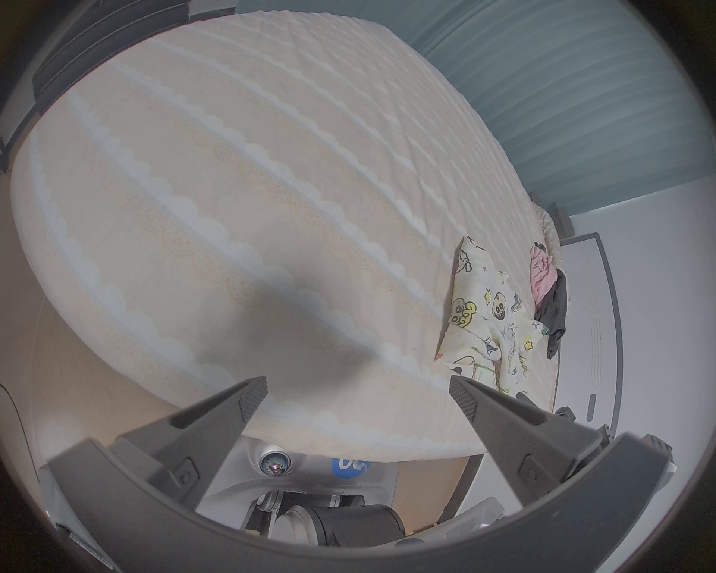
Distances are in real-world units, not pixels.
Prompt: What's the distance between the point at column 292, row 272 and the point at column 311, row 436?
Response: 5.1 in.

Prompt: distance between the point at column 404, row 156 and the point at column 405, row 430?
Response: 13.6 in.

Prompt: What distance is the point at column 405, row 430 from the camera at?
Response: 6.7 in.

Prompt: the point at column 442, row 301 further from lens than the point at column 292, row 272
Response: Yes.

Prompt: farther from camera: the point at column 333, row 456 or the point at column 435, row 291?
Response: The point at column 435, row 291.

